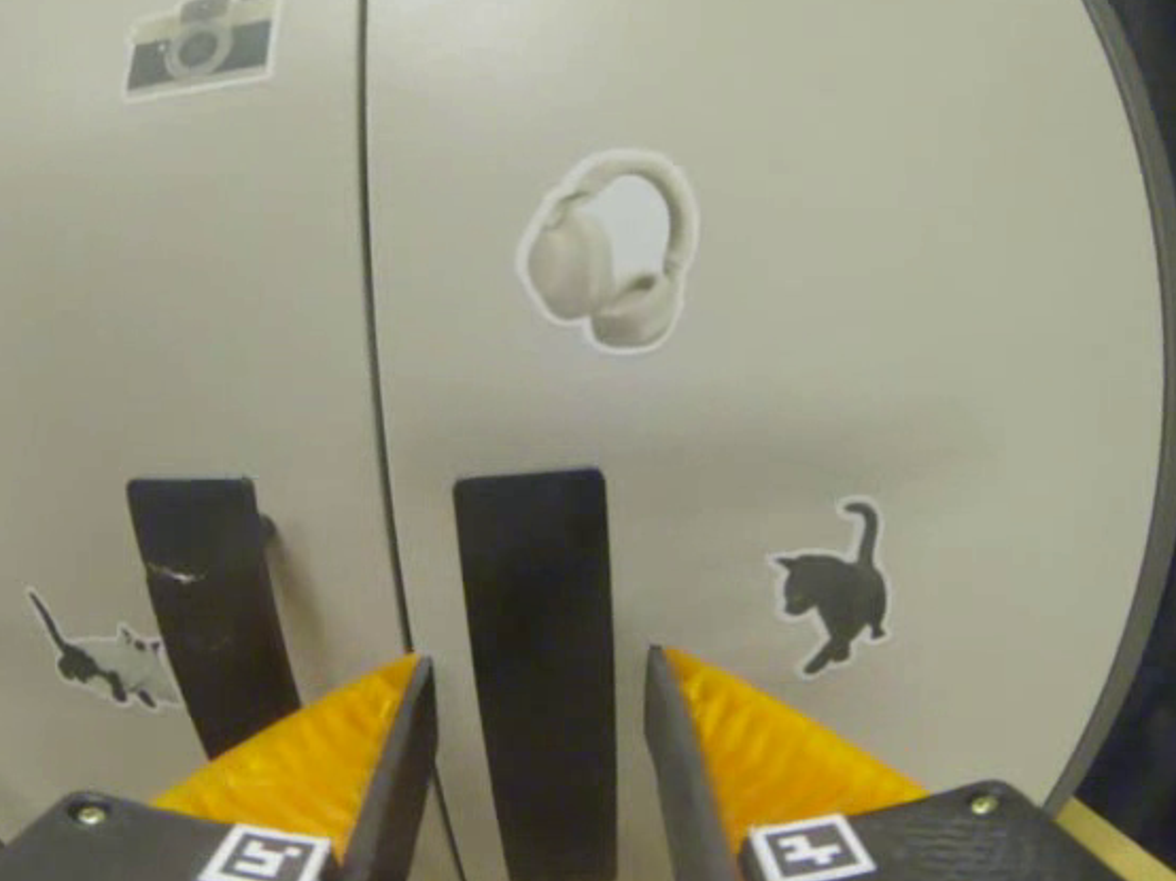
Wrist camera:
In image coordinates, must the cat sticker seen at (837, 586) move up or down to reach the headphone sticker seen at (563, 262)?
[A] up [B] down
A
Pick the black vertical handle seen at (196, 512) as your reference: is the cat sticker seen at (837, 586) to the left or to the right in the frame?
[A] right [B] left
A
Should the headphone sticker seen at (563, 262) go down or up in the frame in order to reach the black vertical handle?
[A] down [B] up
A
